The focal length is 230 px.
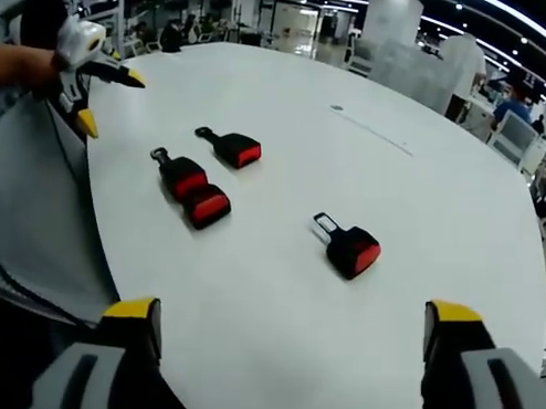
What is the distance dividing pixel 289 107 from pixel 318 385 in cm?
57.4

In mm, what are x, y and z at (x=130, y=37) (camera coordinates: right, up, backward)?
(-3054, 3503, -3295)

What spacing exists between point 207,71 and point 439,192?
906 millimetres

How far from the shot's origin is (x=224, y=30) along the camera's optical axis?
4.318 m

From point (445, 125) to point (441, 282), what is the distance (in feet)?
2.686

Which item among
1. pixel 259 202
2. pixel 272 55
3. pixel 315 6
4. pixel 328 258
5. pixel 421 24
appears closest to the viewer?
pixel 328 258

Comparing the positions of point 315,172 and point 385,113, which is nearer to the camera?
point 315,172

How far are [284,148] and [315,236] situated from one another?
0.195 metres

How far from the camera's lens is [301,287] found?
0.749 ft

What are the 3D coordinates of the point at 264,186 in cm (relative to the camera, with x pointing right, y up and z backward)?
(-1.2, 2.6, -33.5)

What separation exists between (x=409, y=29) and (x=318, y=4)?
2049mm

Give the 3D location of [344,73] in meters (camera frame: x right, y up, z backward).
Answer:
(0.367, 0.686, -1.047)

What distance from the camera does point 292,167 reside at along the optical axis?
1.227 feet

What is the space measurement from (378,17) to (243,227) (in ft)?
16.876

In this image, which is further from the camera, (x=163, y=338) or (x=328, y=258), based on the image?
(x=328, y=258)

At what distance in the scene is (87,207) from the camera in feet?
0.940

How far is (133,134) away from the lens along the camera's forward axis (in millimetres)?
416

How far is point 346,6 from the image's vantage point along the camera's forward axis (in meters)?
3.424

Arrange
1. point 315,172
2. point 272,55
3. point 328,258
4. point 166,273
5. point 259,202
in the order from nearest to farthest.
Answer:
point 166,273 < point 328,258 < point 259,202 < point 315,172 < point 272,55

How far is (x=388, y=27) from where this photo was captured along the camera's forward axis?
3.136m

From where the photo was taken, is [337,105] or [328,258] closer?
[328,258]

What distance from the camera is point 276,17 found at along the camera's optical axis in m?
4.060

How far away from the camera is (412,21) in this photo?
276.4cm
